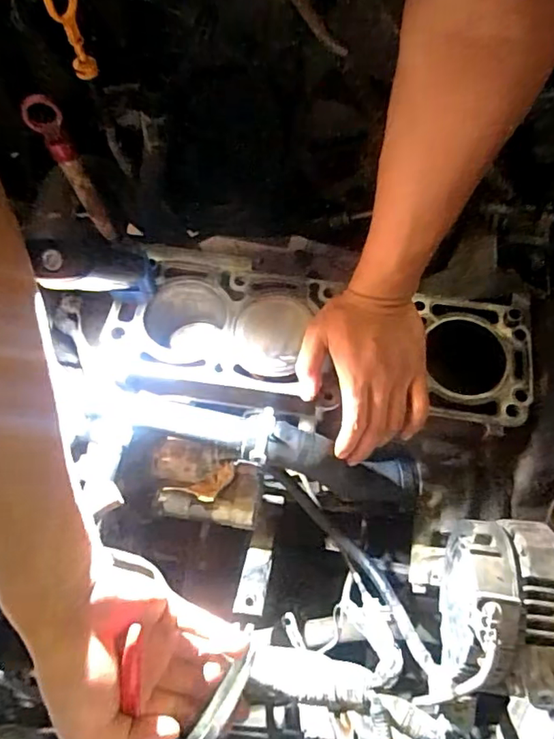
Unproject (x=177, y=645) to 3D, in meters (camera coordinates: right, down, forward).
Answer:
(-0.075, 0.209, 0.417)

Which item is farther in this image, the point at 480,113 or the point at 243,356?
the point at 243,356

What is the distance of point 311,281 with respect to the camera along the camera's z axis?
1.805 feet

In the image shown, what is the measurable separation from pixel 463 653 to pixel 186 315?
41.4 cm

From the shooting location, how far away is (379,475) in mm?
568

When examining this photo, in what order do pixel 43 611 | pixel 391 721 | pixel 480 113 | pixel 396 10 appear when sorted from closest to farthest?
1. pixel 480 113
2. pixel 43 611
3. pixel 391 721
4. pixel 396 10

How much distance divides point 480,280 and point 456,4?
353 mm

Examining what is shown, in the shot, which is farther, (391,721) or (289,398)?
(289,398)

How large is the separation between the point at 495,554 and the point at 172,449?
1.050ft

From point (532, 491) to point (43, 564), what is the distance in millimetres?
414

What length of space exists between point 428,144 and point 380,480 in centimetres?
34.8

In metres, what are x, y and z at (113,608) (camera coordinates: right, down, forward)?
(-0.107, 0.157, 0.363)

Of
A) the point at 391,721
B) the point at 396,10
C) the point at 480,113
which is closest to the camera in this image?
the point at 480,113

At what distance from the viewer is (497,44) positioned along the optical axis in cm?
26.5

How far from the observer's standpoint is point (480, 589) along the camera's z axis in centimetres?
39.2

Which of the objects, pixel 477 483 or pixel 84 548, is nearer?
pixel 84 548

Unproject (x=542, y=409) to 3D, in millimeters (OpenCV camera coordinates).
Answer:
(249, 37, 496)

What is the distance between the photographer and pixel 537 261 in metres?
0.605

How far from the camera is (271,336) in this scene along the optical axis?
0.535 metres

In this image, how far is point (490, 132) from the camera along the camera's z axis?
310mm

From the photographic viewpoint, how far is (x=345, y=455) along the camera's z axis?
0.503 metres

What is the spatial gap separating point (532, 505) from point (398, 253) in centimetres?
27.5

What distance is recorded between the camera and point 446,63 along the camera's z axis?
0.290m
